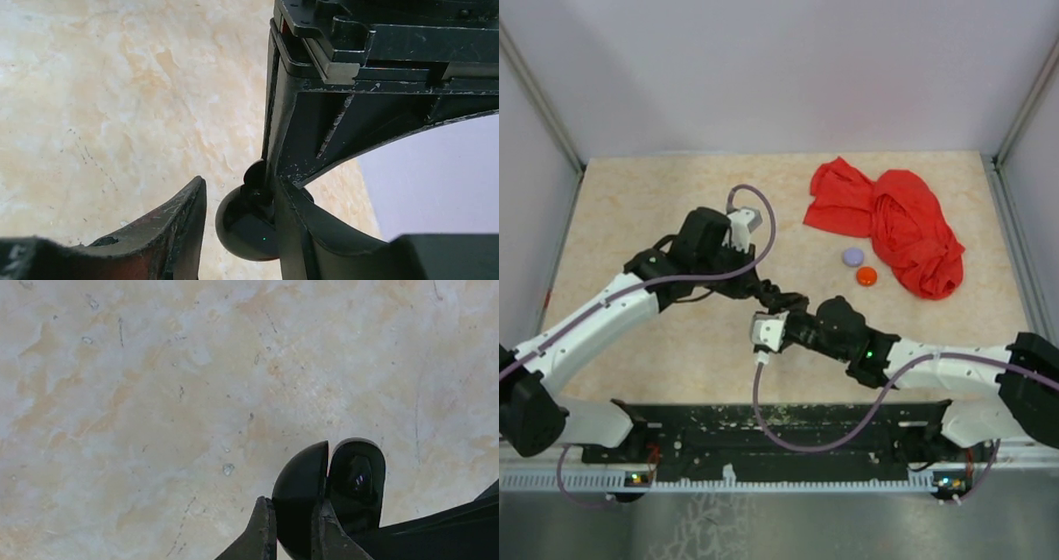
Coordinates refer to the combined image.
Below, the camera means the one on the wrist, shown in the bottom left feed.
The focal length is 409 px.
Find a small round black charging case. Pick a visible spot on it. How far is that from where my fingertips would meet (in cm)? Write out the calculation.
Where the fingertips would meet: at (298, 509), depth ~ 14.9 cm
Small round black charging case: at (302, 494), depth ~ 13.6 cm
Forward = object depth - fingertip depth = 13.6 - 14.9 = -1.3 cm
Right of the fingertips ~ 0.1 cm
Down from the fingertips ~ -0.7 cm
Total distance = sqrt(forward**2 + right**2 + down**2) = sqrt((-1.3)**2 + 0.1**2 + (-0.7)**2) = 1.5 cm
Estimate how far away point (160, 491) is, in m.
0.295
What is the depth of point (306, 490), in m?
0.136
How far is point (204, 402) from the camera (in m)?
0.298
